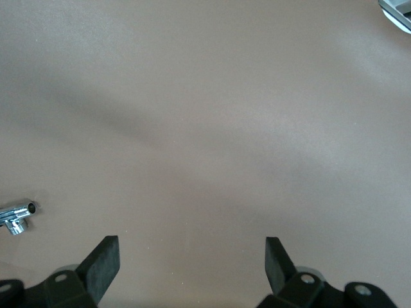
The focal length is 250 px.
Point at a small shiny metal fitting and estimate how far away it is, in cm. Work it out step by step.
Position in the image: (16, 217)
Edges: (15, 205), (22, 232)
Span in pixels = sqrt((22 - 15)^2 + (232 - 205)^2) = 28 px
Physical span: about 3.8 cm
Depth = focal length * physical span / span in pixels = 250 * 3.8 / 28 = 33.9 cm
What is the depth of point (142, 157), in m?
0.336
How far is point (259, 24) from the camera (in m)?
0.306
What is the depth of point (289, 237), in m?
0.399
